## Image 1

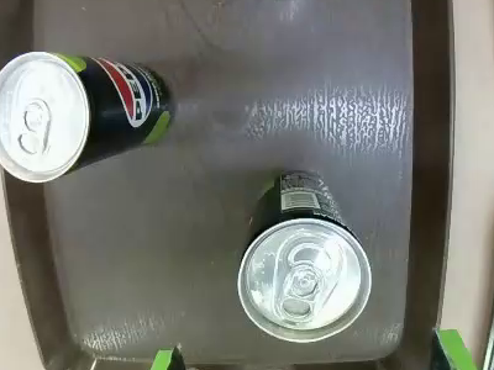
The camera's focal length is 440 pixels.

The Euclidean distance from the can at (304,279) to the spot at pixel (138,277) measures 17 cm.
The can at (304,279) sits 17 cm from the camera.
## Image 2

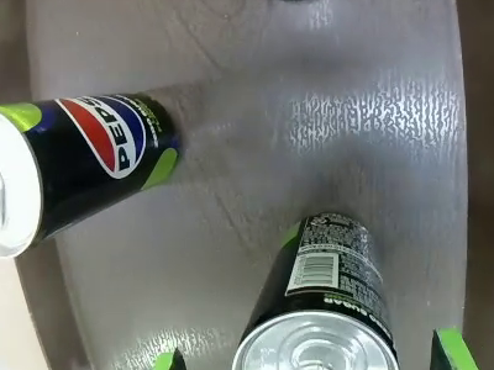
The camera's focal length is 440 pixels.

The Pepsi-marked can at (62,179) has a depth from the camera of 14 cm.
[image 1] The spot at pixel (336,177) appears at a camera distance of 28 cm.
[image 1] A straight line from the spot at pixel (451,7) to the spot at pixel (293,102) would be 11 cm long.
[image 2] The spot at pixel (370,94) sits 21 cm from the camera.
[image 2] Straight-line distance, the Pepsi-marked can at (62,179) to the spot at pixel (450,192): 18 cm.
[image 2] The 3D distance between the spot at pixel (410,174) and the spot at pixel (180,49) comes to 14 cm.
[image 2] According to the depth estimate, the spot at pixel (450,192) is 22 cm from the camera.
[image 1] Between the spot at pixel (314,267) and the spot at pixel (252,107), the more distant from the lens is the spot at pixel (252,107).
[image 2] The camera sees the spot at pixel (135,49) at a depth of 24 cm.
